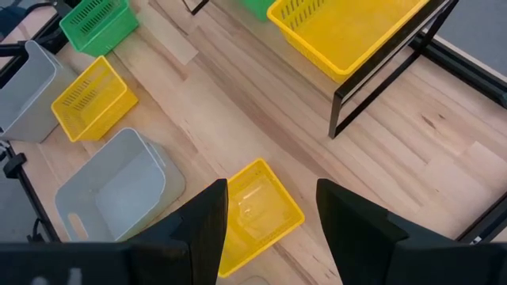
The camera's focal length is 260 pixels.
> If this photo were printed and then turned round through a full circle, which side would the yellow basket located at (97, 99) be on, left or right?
Left.
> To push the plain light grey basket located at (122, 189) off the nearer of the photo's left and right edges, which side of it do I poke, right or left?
Right.
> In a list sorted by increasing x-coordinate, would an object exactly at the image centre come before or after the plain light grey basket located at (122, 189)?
After.
